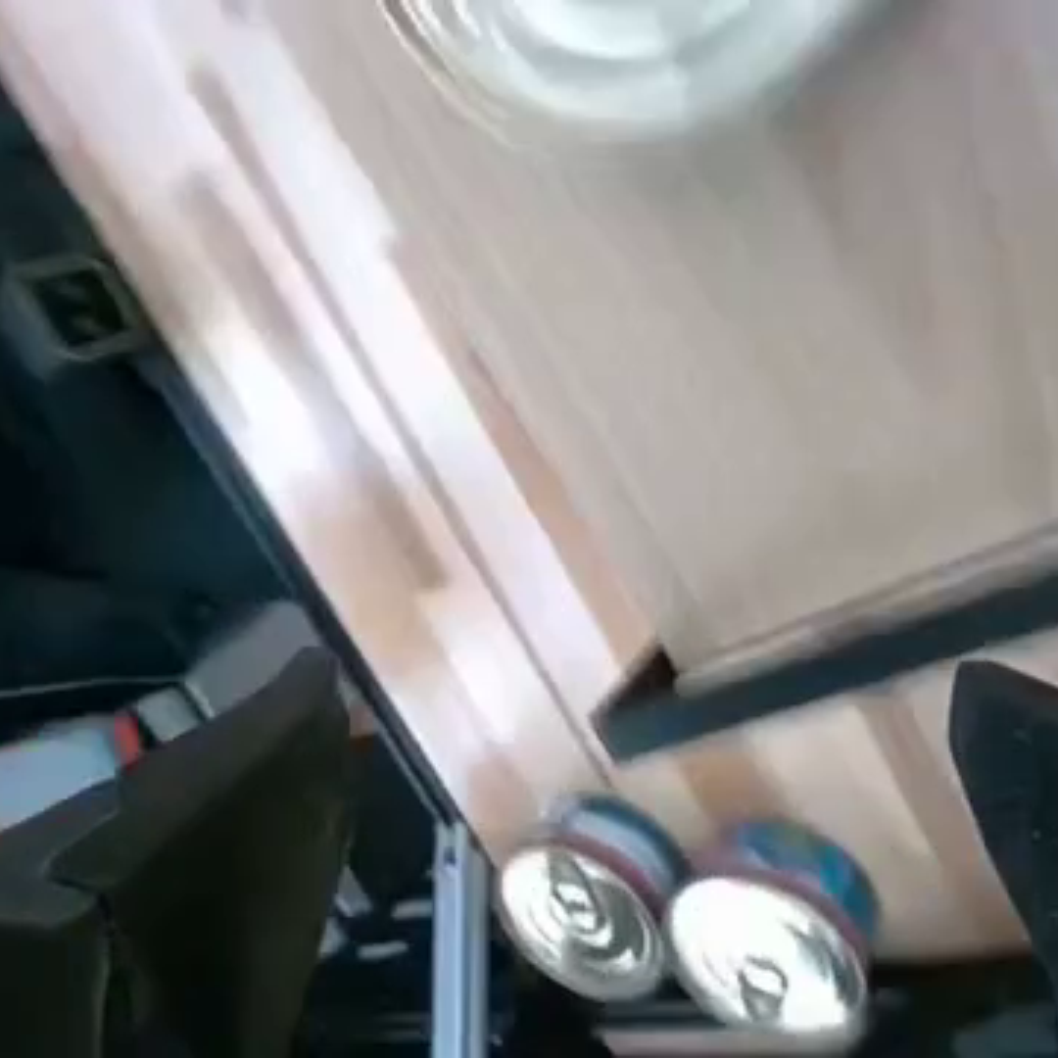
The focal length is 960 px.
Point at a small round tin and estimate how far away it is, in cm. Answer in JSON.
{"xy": [592, 880], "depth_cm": 41.3}
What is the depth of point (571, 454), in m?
0.20
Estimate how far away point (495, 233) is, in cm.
19.0
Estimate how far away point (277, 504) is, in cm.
46.7
